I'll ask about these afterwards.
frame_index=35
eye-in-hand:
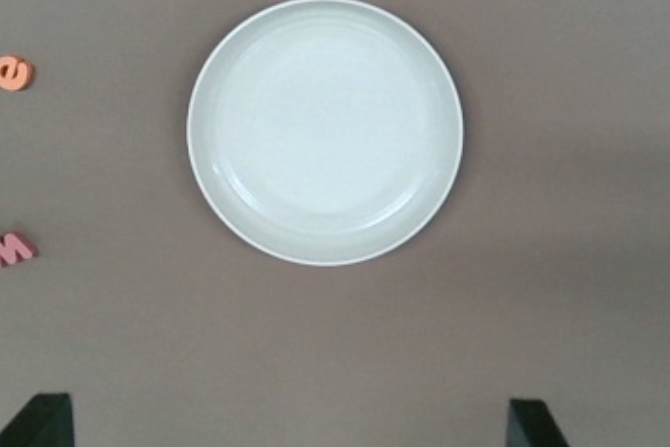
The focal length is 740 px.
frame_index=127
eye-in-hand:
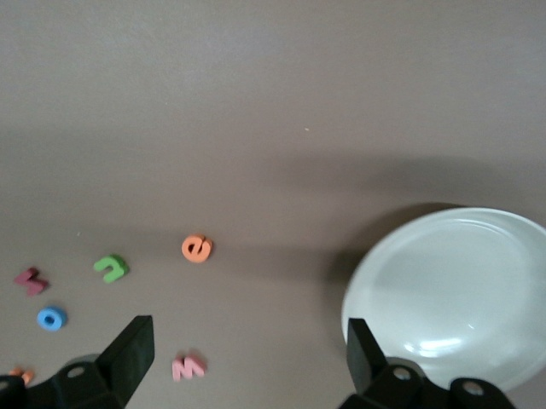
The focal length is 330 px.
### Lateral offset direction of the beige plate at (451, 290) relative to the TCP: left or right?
Right

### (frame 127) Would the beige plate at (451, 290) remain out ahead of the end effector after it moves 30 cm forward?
Nope

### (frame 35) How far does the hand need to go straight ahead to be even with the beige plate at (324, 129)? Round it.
39 cm

